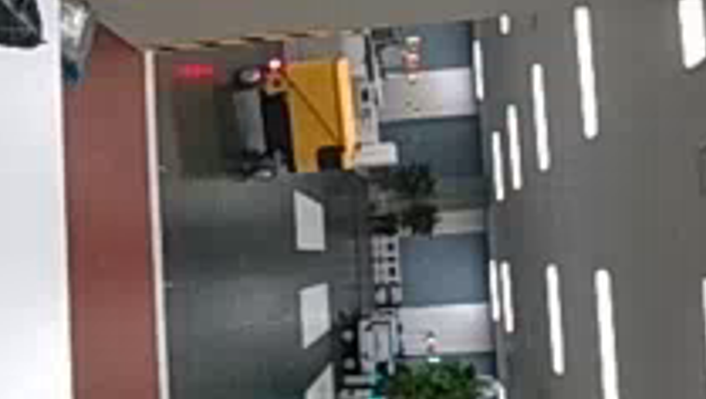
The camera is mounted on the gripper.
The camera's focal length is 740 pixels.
<question>In three-dimensional space, how far apart are the spot at (x=525, y=363) and the spot at (x=677, y=268) in cm?</question>
<answer>It comes to 489 cm.</answer>
<question>Please compute the straight-line distance between the spot at (x=140, y=387) and the spot at (x=383, y=292). Answer in cm.</question>
<answer>roughly 764 cm</answer>
<question>So which is further, the spot at (x=140, y=387) or the spot at (x=511, y=258)?</question>
<answer>The spot at (x=511, y=258) is deeper.</answer>
<question>Which object lies further away from the lens, the spot at (x=677, y=268) or the spot at (x=92, y=201)?</question>
<answer>The spot at (x=677, y=268) is further.</answer>
<question>Is the spot at (x=525, y=363) further back in the scene than the spot at (x=109, y=255)? (yes/no)</question>
<answer>yes</answer>
